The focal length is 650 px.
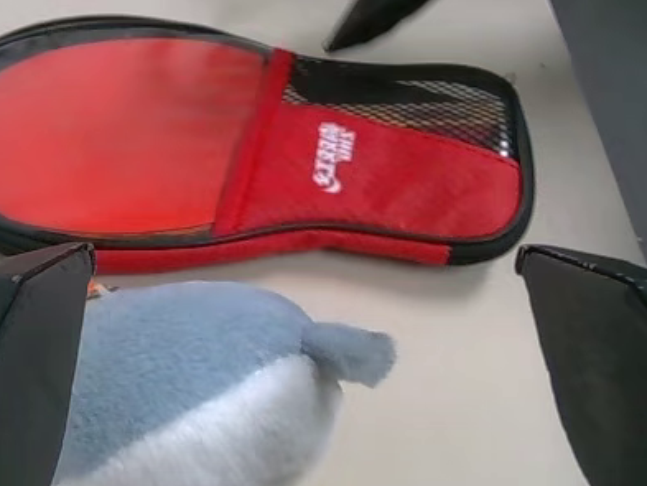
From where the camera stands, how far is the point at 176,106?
29.1cm

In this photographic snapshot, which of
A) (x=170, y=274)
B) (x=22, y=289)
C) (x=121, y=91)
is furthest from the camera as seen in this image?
(x=121, y=91)

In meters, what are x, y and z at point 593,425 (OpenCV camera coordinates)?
(0.034, 0.023, 0.087)

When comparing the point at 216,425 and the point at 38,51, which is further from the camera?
the point at 38,51

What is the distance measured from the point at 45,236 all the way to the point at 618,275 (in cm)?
20.0

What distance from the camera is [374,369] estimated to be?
0.437ft

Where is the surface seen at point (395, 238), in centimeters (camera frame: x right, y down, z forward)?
(2.7, -0.2, 24.9)

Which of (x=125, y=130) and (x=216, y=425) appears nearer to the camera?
(x=216, y=425)

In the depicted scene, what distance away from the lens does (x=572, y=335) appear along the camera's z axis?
93 millimetres

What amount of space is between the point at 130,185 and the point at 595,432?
20.7 cm

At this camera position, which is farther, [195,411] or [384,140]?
[384,140]

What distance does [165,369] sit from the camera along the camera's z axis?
0.135 metres

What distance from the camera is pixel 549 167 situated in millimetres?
311

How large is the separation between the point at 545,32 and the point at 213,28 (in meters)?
0.195

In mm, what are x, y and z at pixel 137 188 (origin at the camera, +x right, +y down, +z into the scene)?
(-75, -22, 253)

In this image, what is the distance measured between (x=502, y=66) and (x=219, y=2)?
163mm

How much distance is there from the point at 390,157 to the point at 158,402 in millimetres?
168

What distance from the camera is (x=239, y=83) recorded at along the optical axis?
0.307m

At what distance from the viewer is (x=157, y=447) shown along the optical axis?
13.0cm

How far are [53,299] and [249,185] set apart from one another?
6.96 inches

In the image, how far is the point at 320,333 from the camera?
0.138 metres

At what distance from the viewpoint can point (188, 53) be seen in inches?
12.65

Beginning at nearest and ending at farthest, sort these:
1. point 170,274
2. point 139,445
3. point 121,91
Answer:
point 139,445, point 170,274, point 121,91
